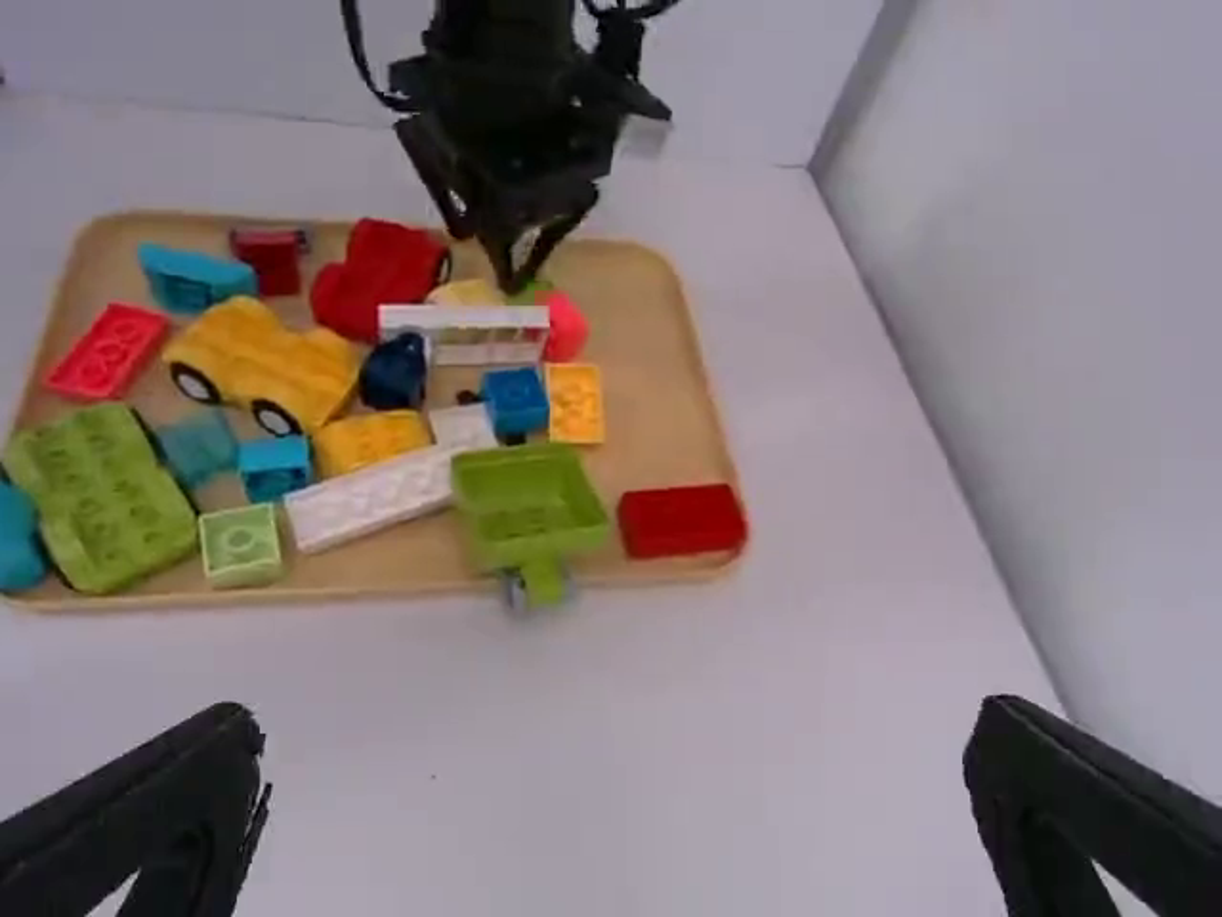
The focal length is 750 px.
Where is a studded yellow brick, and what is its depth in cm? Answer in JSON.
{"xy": [369, 442], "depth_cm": 39.5}
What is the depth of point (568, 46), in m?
0.32
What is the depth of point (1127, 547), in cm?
41.0
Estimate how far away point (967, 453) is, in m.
0.52
